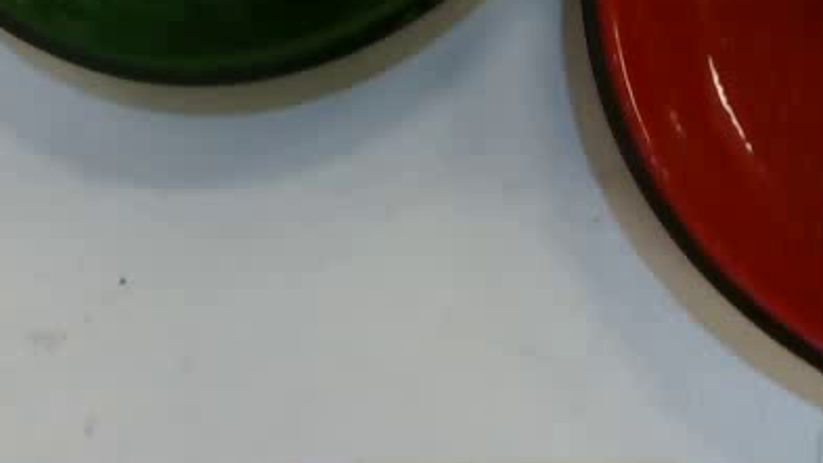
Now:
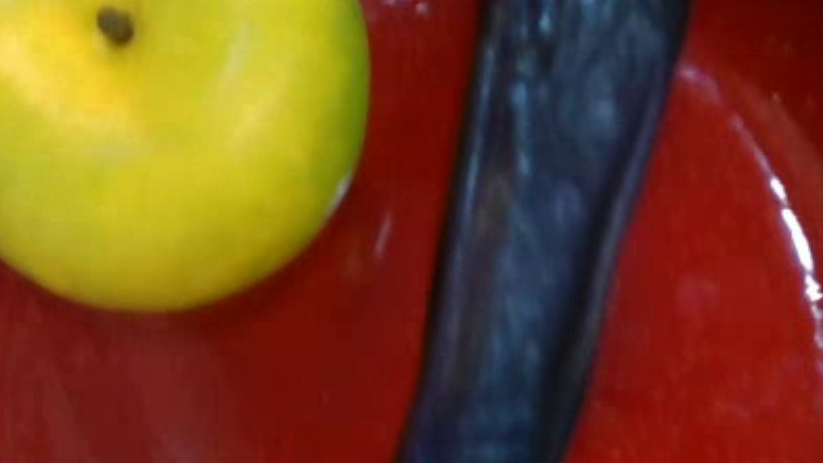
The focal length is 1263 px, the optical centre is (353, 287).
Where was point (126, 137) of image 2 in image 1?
out of view
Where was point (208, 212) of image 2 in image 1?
out of view
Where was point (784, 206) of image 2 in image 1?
out of view
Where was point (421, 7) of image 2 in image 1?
out of view
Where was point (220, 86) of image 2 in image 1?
out of view
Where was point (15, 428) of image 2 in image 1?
out of view
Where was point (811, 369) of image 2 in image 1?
out of view
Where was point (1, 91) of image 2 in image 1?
out of view
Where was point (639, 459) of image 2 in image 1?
out of view
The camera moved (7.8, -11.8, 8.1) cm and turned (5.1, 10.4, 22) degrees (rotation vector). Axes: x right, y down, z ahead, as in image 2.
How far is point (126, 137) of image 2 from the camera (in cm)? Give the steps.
Match in image 1: out of view, so can't triangulate
Depth ~ 20.5 cm
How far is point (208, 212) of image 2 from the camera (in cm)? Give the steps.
Match in image 1: out of view, so can't triangulate
Depth ~ 20.9 cm
